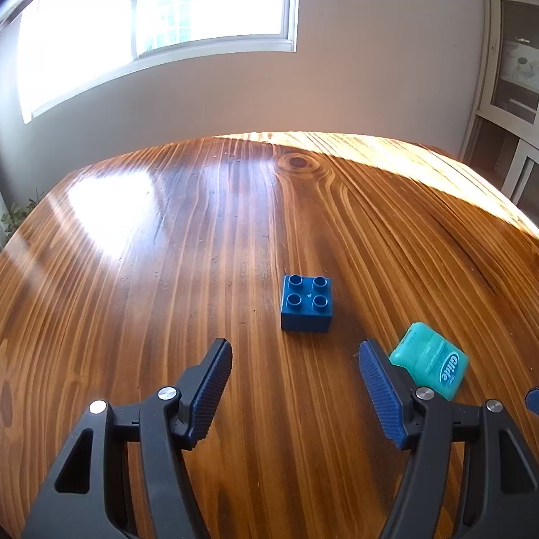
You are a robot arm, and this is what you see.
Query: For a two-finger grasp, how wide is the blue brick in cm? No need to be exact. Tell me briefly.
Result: About 3cm across.
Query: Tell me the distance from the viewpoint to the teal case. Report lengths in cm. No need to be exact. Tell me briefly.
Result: Looks like 13cm.
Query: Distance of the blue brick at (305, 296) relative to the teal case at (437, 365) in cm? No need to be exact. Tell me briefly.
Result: 9cm
